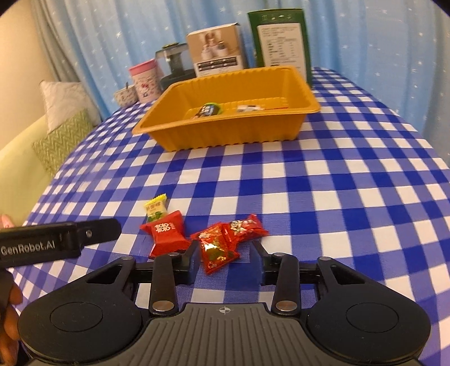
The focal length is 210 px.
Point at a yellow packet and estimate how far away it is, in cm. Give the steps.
Position in the image: (156, 210)
Opposite edges: (145, 211), (167, 204)
Size in pixels = sqrt((167 - 145)^2 + (211 - 204)^2) = 23 px
Physical size ≈ 2.7 cm
Distance = focal length * physical size / size in pixels = 210 * 2.7 / 23 = 24.7 cm
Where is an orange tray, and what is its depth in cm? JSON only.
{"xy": [225, 135], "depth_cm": 29.8}
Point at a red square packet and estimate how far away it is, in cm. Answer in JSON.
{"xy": [166, 234], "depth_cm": 18.7}
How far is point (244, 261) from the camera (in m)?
0.180
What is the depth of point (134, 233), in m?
0.229
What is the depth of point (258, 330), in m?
0.047
